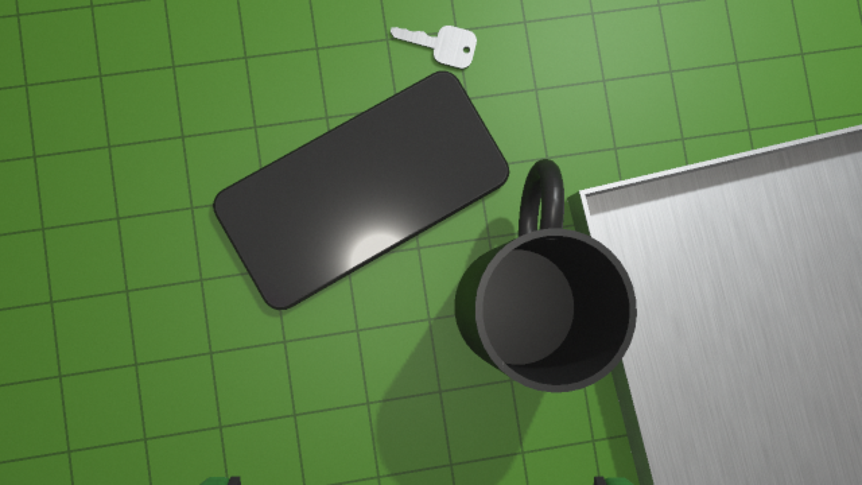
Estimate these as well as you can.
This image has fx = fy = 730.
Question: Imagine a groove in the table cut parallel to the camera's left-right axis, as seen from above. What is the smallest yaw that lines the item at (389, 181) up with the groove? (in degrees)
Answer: 30°

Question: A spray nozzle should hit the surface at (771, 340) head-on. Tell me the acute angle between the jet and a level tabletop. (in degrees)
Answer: 90°

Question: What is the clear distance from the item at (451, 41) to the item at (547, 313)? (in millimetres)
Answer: 77 millimeters

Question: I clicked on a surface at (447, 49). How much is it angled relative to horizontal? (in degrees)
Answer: 0°

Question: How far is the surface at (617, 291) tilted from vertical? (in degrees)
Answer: 0°

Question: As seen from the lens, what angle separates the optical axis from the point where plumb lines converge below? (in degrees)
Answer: 5°

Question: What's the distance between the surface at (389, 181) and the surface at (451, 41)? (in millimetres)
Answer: 85 millimeters

